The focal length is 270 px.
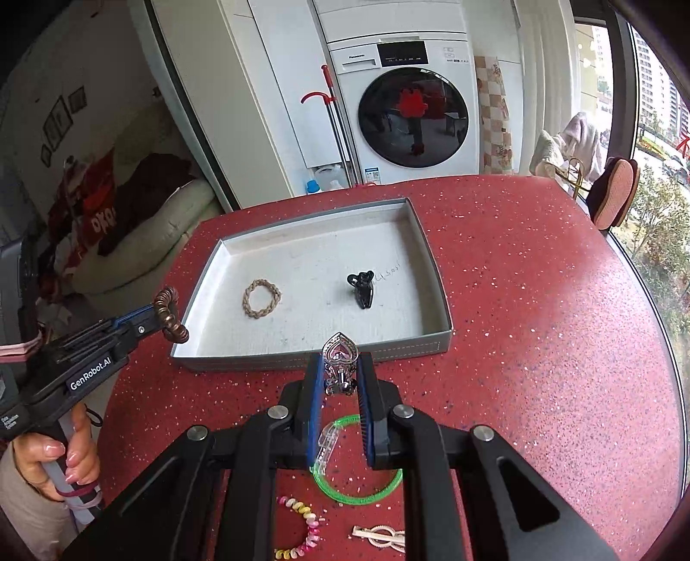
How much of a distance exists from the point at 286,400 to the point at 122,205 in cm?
140.1

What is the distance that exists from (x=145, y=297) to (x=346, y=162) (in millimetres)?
1155

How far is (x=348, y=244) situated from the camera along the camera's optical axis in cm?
34.5

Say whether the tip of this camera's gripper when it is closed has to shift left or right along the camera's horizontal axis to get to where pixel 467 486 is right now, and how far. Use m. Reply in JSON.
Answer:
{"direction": "right", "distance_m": 0.033}

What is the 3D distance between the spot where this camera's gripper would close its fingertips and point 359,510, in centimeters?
13.1

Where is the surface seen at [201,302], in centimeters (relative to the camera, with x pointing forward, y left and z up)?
(32.3, 18.2, -1.0)

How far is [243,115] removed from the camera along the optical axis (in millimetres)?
758

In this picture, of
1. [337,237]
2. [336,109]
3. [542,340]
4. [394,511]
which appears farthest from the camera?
[336,109]

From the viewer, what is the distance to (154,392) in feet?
0.888

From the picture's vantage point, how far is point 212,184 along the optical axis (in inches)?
40.24

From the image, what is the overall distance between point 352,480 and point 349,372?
12.5cm

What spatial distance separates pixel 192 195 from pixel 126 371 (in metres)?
0.867

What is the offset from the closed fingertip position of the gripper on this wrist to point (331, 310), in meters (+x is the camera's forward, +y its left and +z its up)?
(0.151, 0.008, 0.020)

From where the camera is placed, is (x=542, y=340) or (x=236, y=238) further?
(x=236, y=238)

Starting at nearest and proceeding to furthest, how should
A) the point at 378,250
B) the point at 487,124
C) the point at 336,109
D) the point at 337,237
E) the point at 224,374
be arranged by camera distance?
the point at 224,374, the point at 378,250, the point at 337,237, the point at 336,109, the point at 487,124

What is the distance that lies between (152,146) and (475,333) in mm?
1682

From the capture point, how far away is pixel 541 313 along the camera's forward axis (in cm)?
21.3

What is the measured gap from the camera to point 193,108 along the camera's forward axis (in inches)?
28.30

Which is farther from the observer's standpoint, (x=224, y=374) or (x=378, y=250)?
(x=378, y=250)

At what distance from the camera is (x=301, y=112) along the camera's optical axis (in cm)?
100.4

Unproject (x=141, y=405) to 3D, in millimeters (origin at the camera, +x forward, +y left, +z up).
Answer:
(261, 263, -149)

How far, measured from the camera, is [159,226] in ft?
2.661

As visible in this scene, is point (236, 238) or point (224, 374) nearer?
point (224, 374)

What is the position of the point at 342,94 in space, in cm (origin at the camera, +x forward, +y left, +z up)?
(88.9, -1.9, 84.6)

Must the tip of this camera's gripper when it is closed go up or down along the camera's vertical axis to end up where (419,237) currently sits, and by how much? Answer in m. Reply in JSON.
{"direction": "up", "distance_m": 0.104}

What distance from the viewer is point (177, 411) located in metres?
0.244
